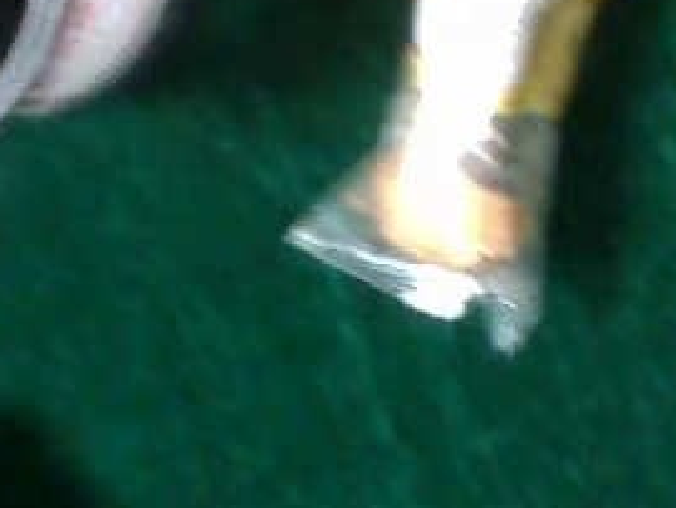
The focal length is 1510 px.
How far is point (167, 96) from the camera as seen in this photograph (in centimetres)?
34.3

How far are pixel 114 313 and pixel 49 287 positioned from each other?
0.017m

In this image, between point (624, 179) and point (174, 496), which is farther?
point (174, 496)

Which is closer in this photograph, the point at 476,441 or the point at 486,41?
the point at 486,41

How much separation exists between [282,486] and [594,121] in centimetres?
11.1

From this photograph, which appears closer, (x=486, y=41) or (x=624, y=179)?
(x=486, y=41)

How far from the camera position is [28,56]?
247 millimetres

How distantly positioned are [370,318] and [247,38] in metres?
0.068

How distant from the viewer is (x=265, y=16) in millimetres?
336

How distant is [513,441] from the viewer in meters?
0.345

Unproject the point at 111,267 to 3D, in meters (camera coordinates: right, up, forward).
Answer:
(-0.053, -0.003, 0.354)

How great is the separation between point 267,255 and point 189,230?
0.019 meters

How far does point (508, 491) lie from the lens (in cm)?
34.7

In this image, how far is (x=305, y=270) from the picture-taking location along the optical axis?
0.345 m

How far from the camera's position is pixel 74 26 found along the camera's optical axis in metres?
0.261

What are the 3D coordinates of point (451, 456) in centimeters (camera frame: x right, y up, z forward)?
(2.6, -4.7, 34.8)

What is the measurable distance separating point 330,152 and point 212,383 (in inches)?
2.45

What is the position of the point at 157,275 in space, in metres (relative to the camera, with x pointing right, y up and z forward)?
(-0.042, -0.005, 0.352)

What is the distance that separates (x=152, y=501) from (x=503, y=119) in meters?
0.135

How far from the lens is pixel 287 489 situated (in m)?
0.357

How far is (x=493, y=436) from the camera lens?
0.345 metres

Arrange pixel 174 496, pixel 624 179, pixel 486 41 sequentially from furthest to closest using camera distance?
pixel 174 496 → pixel 624 179 → pixel 486 41

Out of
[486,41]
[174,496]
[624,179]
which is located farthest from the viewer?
[174,496]
